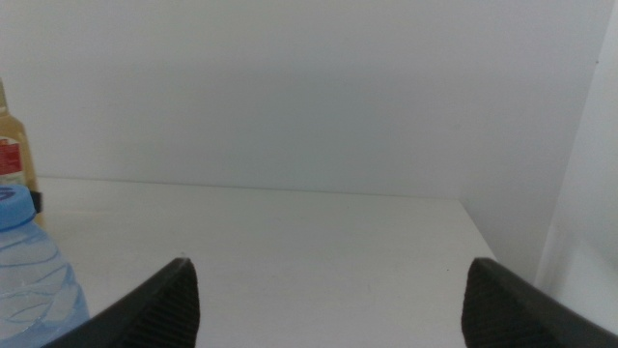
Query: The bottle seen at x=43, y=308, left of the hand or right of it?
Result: That's left.
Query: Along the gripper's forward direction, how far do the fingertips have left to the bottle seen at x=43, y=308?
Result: Around 0.09 m forward.
